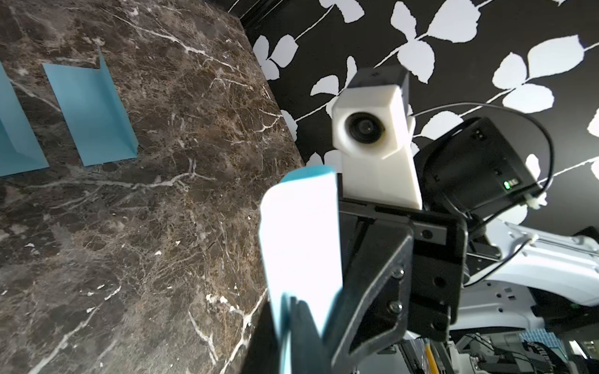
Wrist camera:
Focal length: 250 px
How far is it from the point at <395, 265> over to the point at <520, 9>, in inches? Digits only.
28.3
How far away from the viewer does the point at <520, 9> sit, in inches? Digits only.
21.5
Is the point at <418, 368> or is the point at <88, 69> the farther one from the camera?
point at <418, 368>
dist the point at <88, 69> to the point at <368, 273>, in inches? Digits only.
15.3
